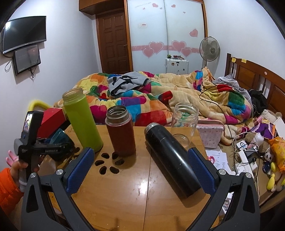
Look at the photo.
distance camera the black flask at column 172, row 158 20.7 cm
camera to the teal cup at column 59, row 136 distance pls 25.7 cm
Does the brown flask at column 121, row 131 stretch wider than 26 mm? yes
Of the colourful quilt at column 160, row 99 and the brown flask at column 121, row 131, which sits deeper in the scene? the colourful quilt
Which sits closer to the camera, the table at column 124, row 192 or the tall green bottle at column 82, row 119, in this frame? the table
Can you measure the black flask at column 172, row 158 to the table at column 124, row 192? 12.8 cm
